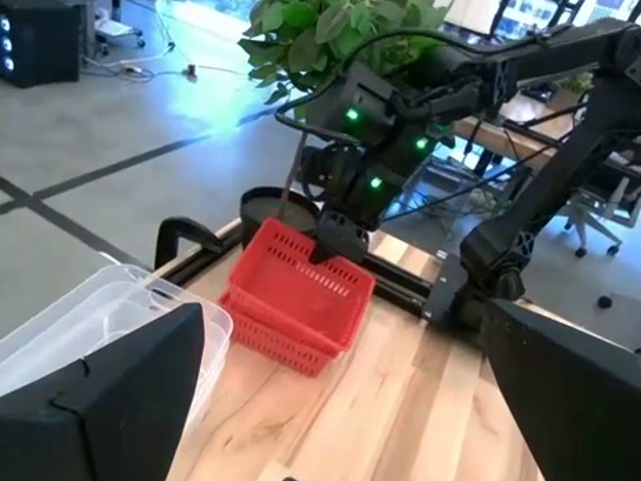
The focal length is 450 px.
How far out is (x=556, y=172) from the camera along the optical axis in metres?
0.566

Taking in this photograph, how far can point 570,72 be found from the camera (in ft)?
1.501

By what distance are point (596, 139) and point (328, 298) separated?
37.3cm

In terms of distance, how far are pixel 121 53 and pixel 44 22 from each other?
111.5 cm

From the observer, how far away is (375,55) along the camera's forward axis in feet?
1.463

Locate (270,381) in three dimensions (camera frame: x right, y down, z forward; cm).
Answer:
(-5.9, 16.5, 52.0)

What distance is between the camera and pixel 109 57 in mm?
3837

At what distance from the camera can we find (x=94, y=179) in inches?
90.71

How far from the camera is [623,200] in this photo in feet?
10.141

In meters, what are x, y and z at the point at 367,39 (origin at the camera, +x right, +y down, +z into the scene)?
(0.044, -0.192, 0.429)

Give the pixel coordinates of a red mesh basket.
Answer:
[301,273]

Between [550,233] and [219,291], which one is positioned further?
[550,233]

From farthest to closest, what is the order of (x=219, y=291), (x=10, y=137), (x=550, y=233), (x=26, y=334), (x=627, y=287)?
(x=550, y=233), (x=627, y=287), (x=10, y=137), (x=219, y=291), (x=26, y=334)

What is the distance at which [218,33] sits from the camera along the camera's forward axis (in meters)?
5.064

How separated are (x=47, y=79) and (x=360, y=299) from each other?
346.8 cm

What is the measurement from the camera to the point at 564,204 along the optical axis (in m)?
0.582

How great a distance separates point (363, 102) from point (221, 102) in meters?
3.530

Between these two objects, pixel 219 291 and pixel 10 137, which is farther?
pixel 10 137
